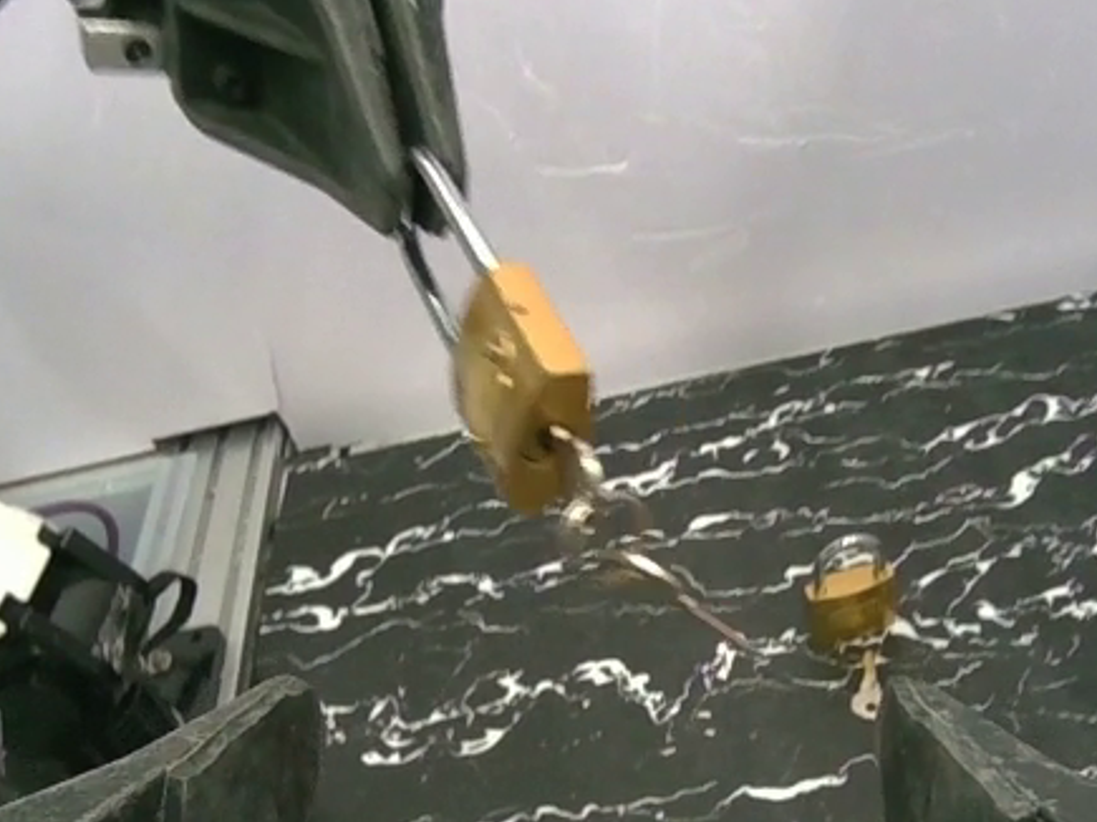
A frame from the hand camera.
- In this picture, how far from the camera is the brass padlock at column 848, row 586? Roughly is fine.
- About 0.56 m from the camera.
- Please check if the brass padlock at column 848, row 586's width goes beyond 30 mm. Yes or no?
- yes
